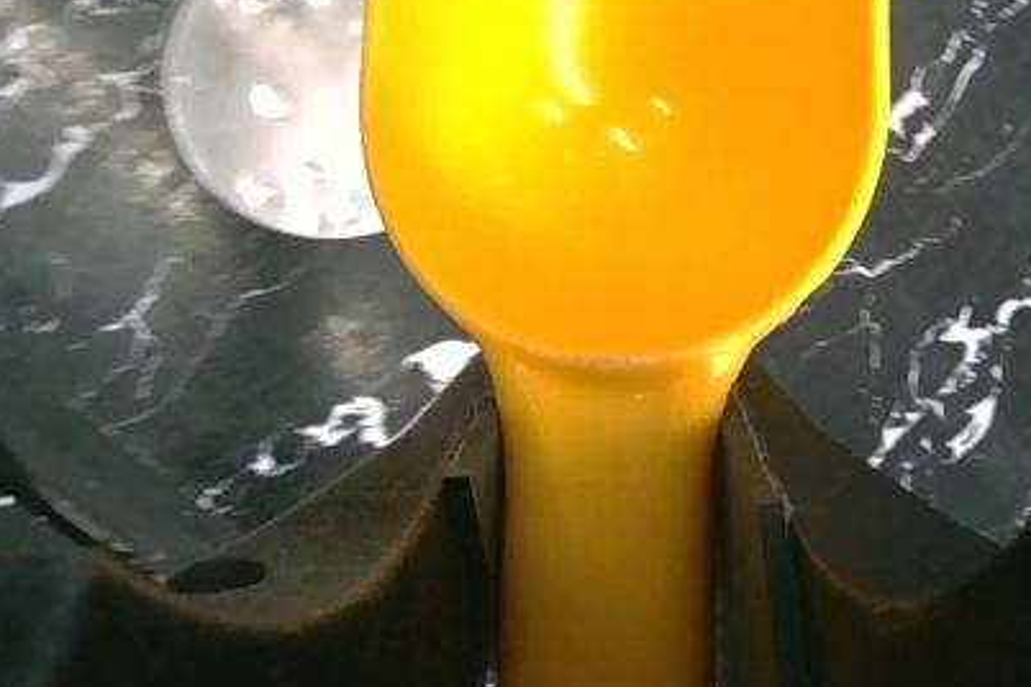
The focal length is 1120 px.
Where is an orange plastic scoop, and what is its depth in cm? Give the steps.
Pixel: (629, 49)
Endpoints: (382, 205), (864, 212)
Apparent size = sqrt((864 - 382)^2 + (212 - 205)^2) = 482 px
True size ≈ 4.8 cm
Depth = focal length * true size / apparent size = 1120 * 4.8 / 482 = 11.2 cm
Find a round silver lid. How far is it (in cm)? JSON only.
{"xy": [260, 75], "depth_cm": 28.3}
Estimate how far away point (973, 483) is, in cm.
41.6
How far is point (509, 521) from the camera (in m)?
0.114
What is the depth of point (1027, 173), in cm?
38.2
